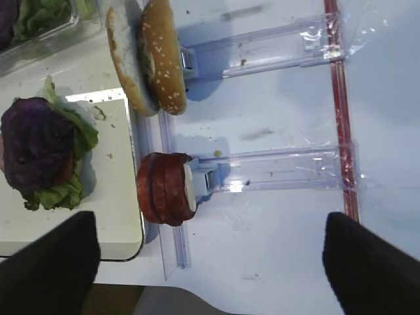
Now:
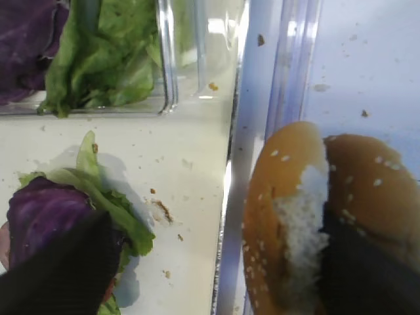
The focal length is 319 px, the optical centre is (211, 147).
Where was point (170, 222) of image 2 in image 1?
[105, 117]
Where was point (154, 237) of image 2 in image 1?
[98, 132]
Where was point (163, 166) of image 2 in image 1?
[94, 81]
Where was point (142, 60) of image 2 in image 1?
[67, 15]
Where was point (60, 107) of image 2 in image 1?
[20, 36]
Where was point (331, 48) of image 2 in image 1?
out of view
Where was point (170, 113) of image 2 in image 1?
[91, 46]
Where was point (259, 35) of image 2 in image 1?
out of view
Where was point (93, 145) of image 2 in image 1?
[51, 83]
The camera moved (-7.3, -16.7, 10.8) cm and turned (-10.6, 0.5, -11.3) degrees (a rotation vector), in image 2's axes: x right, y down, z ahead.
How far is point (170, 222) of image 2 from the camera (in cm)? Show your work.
Match in image 1: (105, 117)
Lens distortion: small
With the camera's turn undone = (105, 117) rotated by (10.6, -0.5, 11.3) degrees = (112, 34)
Shift in y = 34 - 222 = -188 px
Pixels from centre = 34 - 147 = -113 px
Depth = (focal length × move down - pixels from centre × move ahead) / shift = (319 × (-16.7) - (-113) × 10.8) / (-188) = (-5327.3 - (-1220.4)) / (-188) = -4106.9 / (-188) = 21.8 cm
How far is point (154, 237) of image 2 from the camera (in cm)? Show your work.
Match in image 1: (98, 132)
Lens distortion: small
With the camera's turn undone = (98, 132) rotated by (10.6, -0.5, 11.3) degrees = (102, 49)
Shift in y = 49 - 237 = -188 px
Pixels from centre = 49 - 147 = -98 px
Depth = (focal length × move down - pixels from centre × move ahead) / shift = (319 × (-16.7) - (-98) × 10.8) / (-188) = (-5327.3 - (-1058.4)) / (-188) = -4268.9 / (-188) = 22.7 cm
